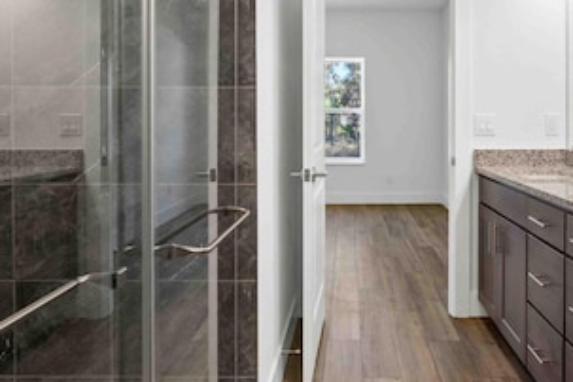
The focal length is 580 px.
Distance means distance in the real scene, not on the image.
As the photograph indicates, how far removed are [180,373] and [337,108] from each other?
6.41m

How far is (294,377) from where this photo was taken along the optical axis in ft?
9.01

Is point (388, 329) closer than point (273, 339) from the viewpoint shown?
No

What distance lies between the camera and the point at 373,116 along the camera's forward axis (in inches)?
304

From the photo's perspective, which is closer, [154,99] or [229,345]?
[154,99]

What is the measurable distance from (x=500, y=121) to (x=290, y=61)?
127cm

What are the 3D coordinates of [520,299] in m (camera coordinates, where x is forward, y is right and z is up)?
(2.55, 1.06, -0.49)

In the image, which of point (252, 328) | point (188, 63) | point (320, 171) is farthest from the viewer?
point (320, 171)

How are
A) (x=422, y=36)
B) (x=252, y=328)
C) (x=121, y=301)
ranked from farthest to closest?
(x=422, y=36) → (x=252, y=328) → (x=121, y=301)

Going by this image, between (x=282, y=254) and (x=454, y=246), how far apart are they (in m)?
1.14

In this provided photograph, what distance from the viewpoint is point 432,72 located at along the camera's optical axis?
7.54m

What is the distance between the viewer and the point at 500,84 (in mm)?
3226

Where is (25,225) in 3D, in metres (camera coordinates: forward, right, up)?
(0.91, -0.38, -0.05)

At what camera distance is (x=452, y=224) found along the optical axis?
3.41m

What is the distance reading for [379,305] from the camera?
11.9 ft

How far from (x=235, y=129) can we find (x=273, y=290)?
0.73m

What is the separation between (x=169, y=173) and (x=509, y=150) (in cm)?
240

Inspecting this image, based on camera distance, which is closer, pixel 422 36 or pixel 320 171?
pixel 320 171

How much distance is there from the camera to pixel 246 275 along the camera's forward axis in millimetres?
2055

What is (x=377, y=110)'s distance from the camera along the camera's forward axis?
770 centimetres

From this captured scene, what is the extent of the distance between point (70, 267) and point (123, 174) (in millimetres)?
229

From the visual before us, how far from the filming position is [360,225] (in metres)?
6.33

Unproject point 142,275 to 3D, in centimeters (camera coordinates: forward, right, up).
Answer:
(133, -30, -18)
